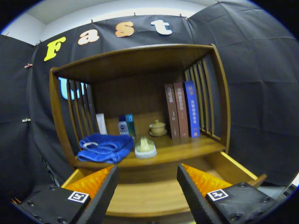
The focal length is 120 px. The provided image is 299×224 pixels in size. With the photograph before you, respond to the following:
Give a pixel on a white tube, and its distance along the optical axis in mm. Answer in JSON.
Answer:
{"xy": [101, 123], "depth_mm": 583}

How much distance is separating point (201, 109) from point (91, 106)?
54.5 centimetres

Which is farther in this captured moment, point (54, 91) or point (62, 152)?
point (62, 152)

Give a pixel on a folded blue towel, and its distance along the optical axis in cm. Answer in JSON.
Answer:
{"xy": [105, 148], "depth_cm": 38.1}

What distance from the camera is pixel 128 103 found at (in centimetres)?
66.0

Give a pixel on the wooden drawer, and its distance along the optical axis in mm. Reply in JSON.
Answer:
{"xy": [149, 198], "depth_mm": 278}

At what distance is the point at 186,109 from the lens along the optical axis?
1.633 ft

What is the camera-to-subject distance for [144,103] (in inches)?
26.07

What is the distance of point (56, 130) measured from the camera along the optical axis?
297 millimetres

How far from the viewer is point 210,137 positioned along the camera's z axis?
17.14 inches

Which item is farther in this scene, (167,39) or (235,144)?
(167,39)

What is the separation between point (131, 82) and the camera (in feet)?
2.144

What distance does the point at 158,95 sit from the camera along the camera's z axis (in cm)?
66.1

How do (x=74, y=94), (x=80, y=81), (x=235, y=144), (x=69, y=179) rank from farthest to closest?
(x=235, y=144) → (x=80, y=81) → (x=74, y=94) → (x=69, y=179)

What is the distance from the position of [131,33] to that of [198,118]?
113.0 centimetres

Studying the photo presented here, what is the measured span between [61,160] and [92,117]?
0.960m

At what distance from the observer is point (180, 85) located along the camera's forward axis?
0.496 meters

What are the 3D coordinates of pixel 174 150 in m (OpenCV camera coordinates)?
(0.088, 0.152, 0.399)

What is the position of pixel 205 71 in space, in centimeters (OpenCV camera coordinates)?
(21.9, -18.3, 42.2)

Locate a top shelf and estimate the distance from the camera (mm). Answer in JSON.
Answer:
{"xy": [134, 58], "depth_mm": 360}

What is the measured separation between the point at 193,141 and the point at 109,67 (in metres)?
0.454

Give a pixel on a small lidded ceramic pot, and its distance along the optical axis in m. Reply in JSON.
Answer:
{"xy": [157, 128], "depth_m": 0.571}
